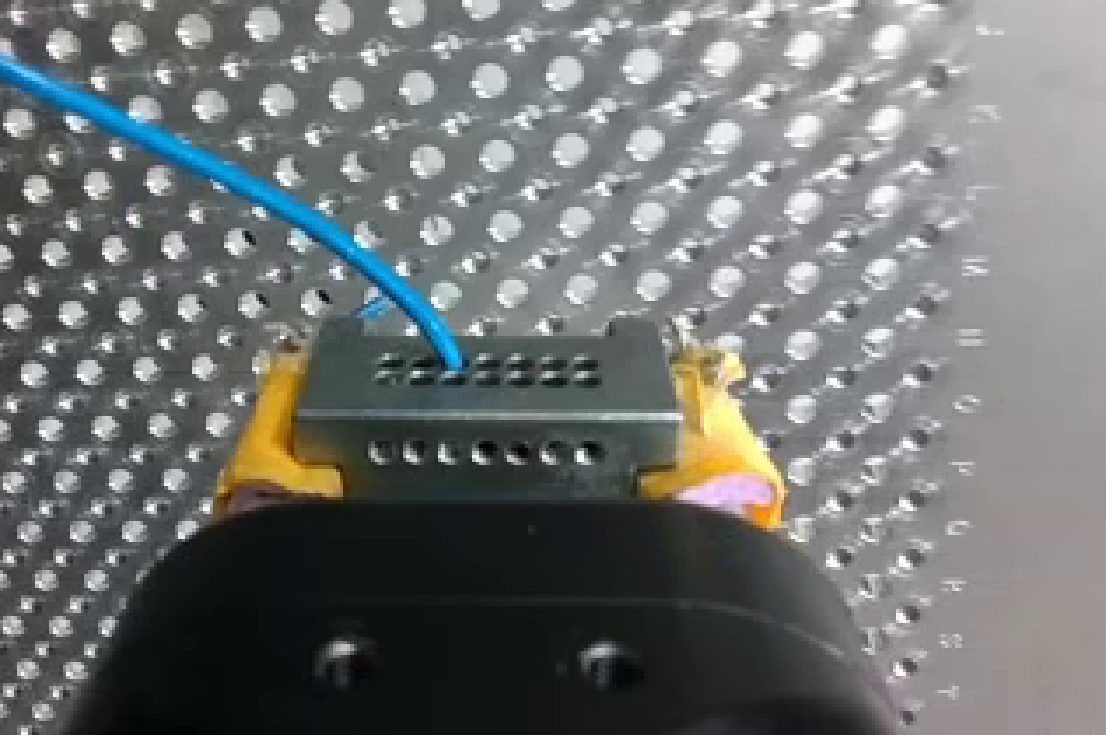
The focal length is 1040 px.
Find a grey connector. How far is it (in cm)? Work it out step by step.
Position in the image: (488, 390)
Edges: (295, 407), (677, 407)
Span in pixels = 677 − 295 = 382 px
Actual span ≈ 4.4 cm
Distance from the camera = focal length × actual span ÷ span in pixels = 1040 × 4.4 ÷ 382 = 12.0 cm
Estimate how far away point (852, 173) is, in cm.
27.6
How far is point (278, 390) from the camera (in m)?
0.13
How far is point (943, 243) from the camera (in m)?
0.28
